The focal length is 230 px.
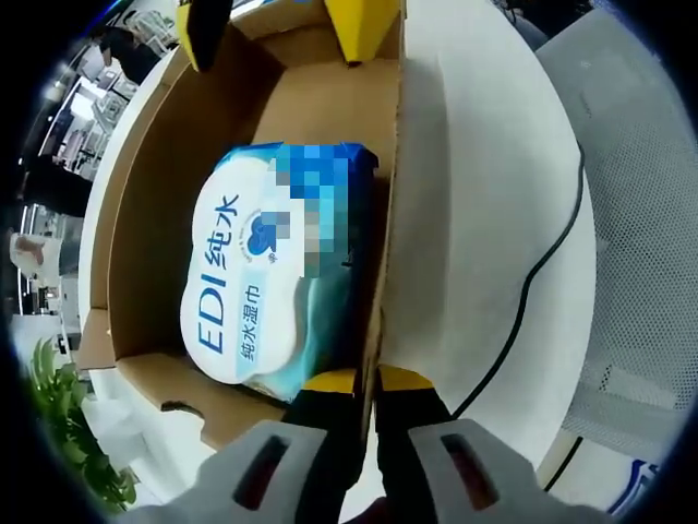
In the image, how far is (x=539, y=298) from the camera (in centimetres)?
12.0

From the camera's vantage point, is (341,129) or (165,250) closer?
(165,250)

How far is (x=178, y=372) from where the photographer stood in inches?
3.54

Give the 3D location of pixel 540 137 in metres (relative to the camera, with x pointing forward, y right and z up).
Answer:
(0.126, 0.148, 0.107)

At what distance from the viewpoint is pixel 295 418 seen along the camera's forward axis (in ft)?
0.197

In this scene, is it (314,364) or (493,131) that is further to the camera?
(493,131)

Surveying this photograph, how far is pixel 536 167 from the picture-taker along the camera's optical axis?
0.126 metres

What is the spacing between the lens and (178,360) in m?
0.102

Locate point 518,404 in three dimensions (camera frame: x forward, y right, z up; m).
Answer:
(0.115, 0.113, -0.100)

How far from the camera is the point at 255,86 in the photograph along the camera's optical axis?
0.154 metres

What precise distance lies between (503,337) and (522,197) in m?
0.096

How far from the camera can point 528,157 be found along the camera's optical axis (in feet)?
0.417

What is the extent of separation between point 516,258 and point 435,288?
0.195 ft

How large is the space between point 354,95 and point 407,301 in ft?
0.537

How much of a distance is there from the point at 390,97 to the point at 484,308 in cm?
16.8

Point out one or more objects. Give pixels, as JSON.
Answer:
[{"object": "shoe box", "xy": [164, 164]}]

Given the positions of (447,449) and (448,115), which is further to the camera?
(448,115)

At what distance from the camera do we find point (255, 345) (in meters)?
0.084
